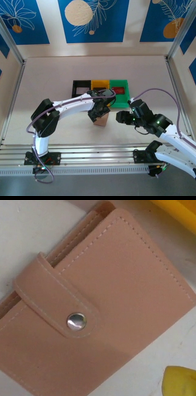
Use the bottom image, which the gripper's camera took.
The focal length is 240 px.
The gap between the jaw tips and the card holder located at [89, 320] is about 34 mm.
